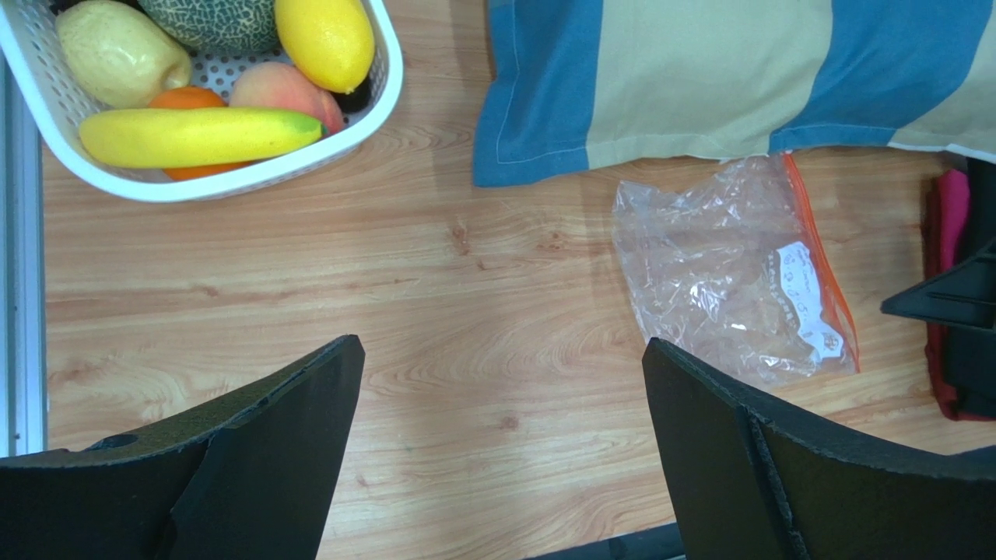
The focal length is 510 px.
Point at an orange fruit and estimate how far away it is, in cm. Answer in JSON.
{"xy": [181, 98], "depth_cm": 35.3}
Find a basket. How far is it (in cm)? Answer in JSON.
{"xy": [60, 103], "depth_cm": 33.4}
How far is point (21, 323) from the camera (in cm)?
37.3
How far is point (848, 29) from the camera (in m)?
0.41
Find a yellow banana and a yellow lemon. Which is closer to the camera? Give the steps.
Yellow banana: pixel (140, 138), depth ≈ 30.9 cm
Yellow lemon: pixel (323, 26), depth ≈ 34.7 cm
Depths: 30.9 < 34.7
Closer: yellow banana
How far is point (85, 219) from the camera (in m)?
0.39
